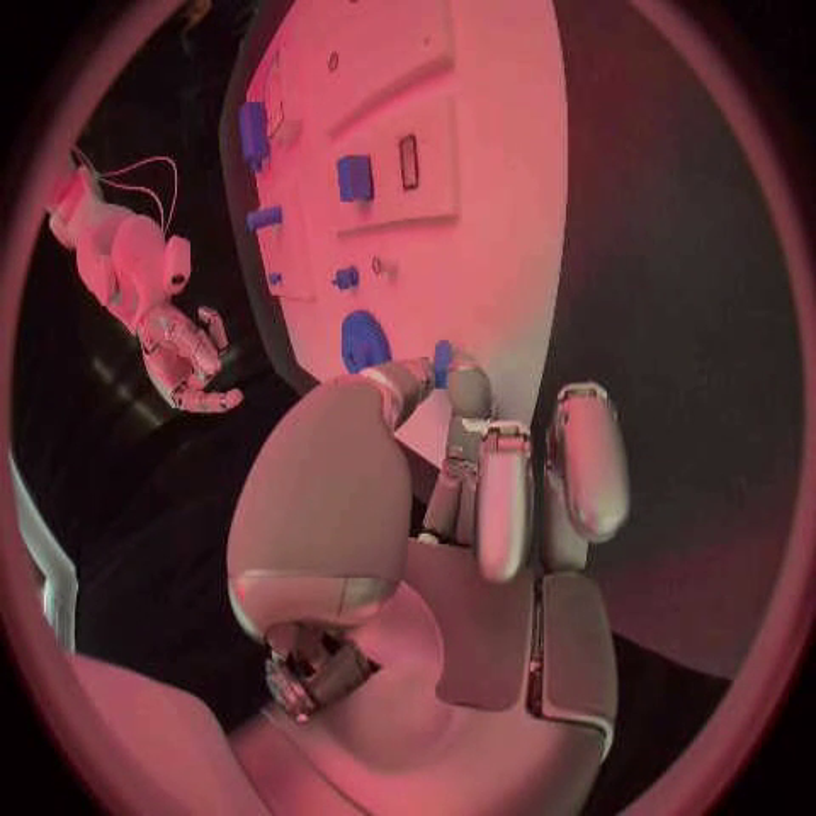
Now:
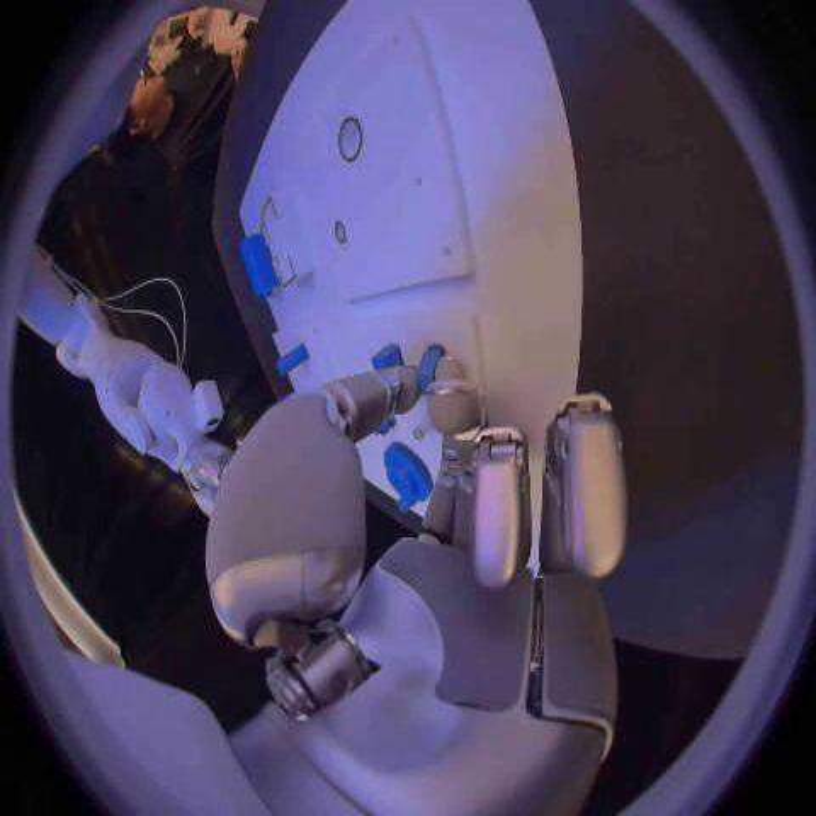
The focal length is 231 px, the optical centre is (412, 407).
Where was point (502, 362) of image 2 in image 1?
[480, 154]
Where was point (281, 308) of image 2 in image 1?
[266, 179]
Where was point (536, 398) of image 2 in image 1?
[520, 195]
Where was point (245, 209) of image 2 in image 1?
[252, 87]
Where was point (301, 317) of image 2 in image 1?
[283, 178]
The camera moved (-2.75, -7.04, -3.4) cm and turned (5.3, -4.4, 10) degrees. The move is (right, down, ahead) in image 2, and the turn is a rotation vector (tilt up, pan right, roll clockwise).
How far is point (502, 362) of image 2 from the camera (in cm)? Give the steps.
Same point in image 1: (480, 154)
Lens distortion: too large to triangulate
Depth ≈ 11.9 cm
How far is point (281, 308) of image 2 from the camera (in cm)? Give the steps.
Same point in image 1: (266, 179)
Lens distortion: too large to triangulate
Depth ≈ 26.9 cm
